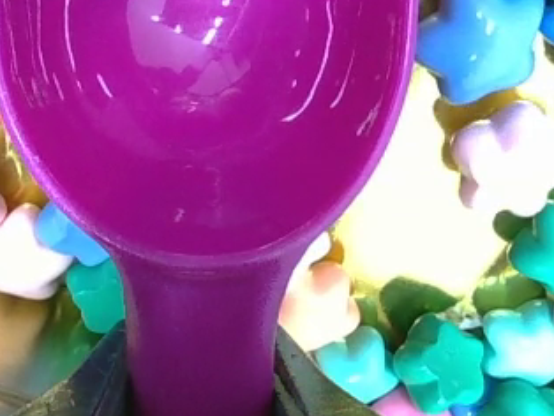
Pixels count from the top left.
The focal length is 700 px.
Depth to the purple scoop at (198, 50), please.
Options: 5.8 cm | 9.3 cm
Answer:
9.3 cm
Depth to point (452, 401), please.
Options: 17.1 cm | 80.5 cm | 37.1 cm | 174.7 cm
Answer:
17.1 cm
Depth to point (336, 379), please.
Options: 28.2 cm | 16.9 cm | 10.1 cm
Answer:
16.9 cm
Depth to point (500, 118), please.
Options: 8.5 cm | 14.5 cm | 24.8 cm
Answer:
14.5 cm
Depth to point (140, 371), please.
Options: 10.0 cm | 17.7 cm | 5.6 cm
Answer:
10.0 cm
